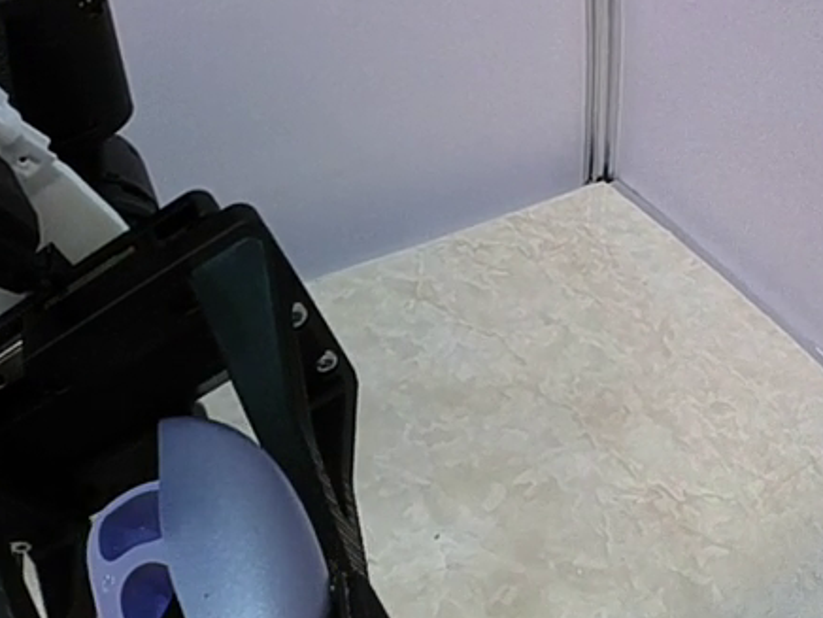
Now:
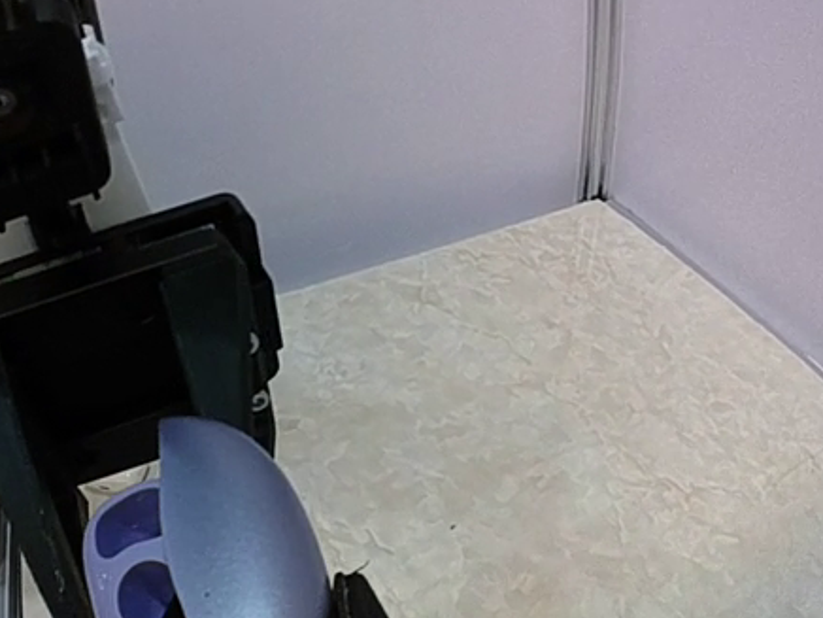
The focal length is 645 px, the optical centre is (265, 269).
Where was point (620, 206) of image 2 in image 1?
[625, 188]
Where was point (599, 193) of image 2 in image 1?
[604, 174]
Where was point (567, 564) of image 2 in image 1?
[550, 575]
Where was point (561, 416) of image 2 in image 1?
[553, 419]
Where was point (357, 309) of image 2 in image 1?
[352, 307]
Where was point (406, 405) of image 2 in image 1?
[397, 409]
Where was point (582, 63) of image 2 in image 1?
[581, 42]
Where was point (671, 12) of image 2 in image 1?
out of view
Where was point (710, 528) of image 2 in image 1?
[701, 538]
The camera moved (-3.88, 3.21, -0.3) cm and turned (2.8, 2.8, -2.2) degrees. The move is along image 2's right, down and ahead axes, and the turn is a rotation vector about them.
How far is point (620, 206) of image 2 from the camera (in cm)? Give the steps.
Match in image 1: (625, 188)
Lens distortion: too large to triangulate
Estimated depth ≈ 73.7 cm
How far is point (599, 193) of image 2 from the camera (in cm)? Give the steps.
Match in image 1: (604, 174)
Lens distortion: too large to triangulate
Estimated depth ≈ 77.3 cm
